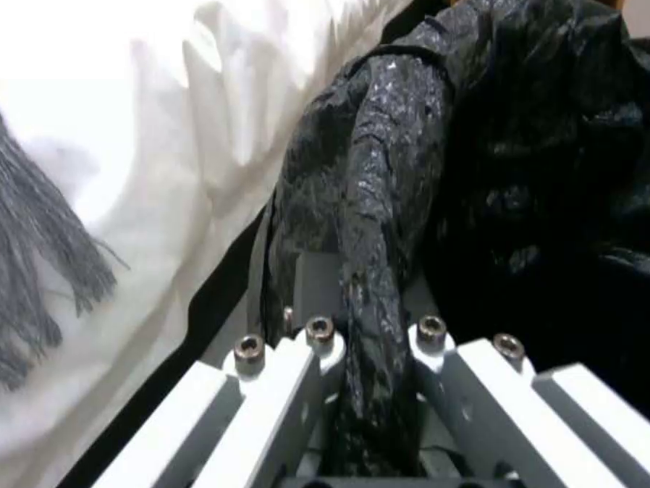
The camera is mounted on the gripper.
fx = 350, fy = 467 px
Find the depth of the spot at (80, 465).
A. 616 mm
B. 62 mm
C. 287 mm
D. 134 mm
C
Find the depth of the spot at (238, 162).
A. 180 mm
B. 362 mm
B
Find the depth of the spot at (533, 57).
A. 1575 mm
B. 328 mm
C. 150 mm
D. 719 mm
C
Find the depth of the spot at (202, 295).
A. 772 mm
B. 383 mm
B
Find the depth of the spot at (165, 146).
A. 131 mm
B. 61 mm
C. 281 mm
C
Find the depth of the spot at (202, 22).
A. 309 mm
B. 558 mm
A
